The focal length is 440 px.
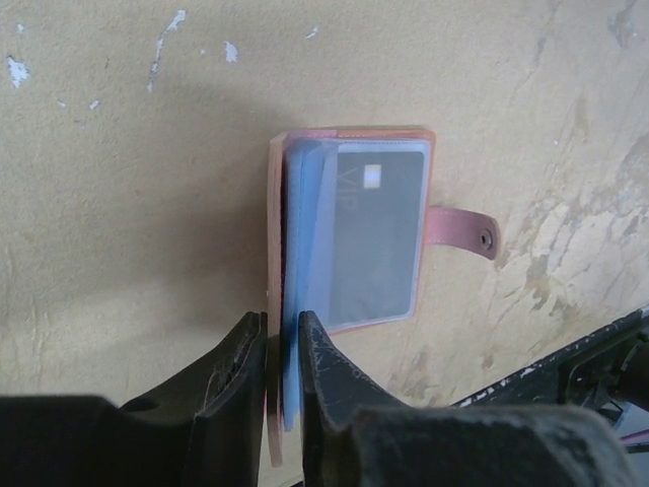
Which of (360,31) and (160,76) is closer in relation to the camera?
(160,76)

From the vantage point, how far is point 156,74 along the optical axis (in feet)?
0.50

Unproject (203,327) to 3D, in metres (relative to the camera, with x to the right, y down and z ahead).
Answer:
(-0.053, 0.037, 0.189)

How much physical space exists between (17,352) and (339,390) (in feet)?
0.44

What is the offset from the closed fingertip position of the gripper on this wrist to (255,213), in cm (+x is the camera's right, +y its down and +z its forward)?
(-1.6, -3.9, 4.0)

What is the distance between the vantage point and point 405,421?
3.2 centimetres

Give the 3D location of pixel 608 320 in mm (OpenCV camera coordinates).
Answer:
(263, 71, 410)

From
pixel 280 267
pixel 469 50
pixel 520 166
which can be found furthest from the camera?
pixel 520 166

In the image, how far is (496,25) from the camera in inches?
9.09

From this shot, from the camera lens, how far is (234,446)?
0.07 metres

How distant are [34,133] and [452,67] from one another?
0.19 metres

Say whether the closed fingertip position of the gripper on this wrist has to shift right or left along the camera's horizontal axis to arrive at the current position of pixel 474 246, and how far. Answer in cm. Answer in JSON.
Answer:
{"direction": "right", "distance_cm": 9.2}

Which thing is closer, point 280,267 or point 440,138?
point 280,267

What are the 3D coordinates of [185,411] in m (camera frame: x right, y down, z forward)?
(-0.022, 0.026, 0.066)

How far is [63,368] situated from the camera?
16.2 cm

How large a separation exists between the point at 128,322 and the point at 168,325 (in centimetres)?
1.7

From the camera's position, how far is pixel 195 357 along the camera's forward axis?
19.1 cm

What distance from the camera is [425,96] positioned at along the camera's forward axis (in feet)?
0.72

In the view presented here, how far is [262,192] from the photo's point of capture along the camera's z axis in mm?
187

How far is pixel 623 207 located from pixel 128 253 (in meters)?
0.37

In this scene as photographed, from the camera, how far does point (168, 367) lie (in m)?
0.19

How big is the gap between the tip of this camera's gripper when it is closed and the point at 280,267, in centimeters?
2.1

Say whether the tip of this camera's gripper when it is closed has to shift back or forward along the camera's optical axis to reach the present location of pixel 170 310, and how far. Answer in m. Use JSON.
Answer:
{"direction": "forward", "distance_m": 0.032}

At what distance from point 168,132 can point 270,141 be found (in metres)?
0.04

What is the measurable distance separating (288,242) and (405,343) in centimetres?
15.5

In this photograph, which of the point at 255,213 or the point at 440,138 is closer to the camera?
the point at 255,213

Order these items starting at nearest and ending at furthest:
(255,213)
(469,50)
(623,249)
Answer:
1. (255,213)
2. (469,50)
3. (623,249)
